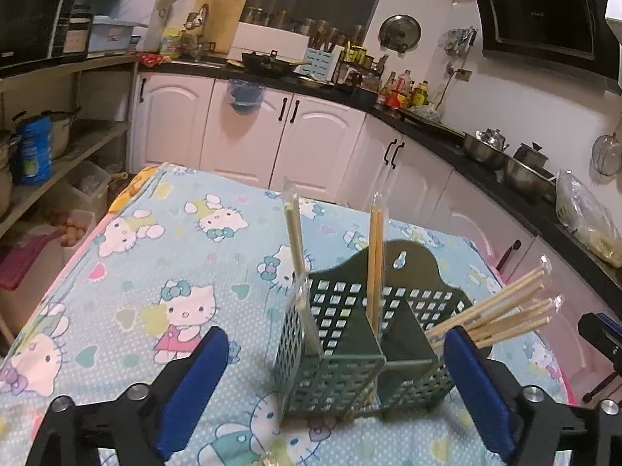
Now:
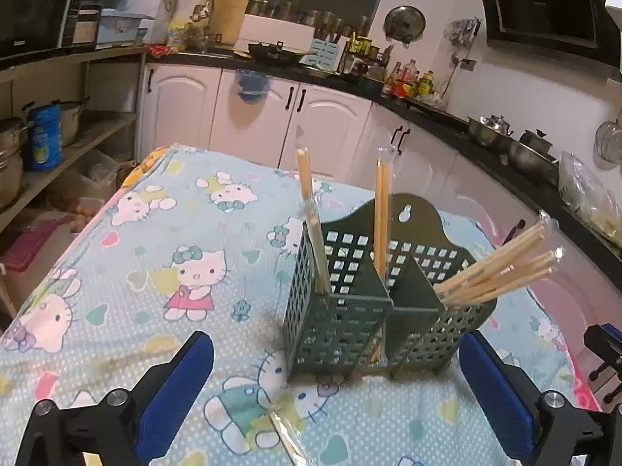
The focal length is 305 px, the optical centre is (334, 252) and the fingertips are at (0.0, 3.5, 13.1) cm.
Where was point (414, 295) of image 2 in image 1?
[407, 344]
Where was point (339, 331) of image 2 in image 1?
[331, 384]
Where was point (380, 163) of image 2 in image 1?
[375, 210]
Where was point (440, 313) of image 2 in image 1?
[434, 363]
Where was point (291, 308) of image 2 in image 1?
[282, 356]
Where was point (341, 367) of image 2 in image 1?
[333, 412]
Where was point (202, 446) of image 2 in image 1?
out of view
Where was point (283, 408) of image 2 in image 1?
[276, 454]
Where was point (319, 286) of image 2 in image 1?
[309, 350]
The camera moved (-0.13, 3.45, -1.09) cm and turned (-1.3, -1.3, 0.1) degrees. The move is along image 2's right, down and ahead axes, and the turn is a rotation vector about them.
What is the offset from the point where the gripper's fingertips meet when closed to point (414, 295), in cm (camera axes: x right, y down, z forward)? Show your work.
In image 1: (407, 344)
Lens distortion: too large to triangulate
Depth ≈ 26.7 cm
Right of the camera ≈ 7.3 cm
Down from the camera ≈ 3.8 cm
From the fingertips = (right, down, depth) - fingertips = (7.3, 3.8, 26.7) - (0.0, 3.5, 13.1) = (7.3, 0.3, 13.6) cm
Between the fingers? no
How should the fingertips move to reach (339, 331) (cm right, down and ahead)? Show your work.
In image 1: (331, 384)
Lens distortion: too large to triangulate
Depth ≈ 22.9 cm
Right of the camera = (x - centre x) * depth / focal length = (339 - 334) * 22.9 / 305 = 0.4 cm
Down from the camera = (y - centre y) * depth / focal length = (331 - 252) * 22.9 / 305 = 5.9 cm
From the fingertips = (right, down, depth) - fingertips = (0.4, 5.9, 22.9) - (0.0, 3.5, 13.1) = (0.4, 2.4, 9.8) cm
Between the fingers? no
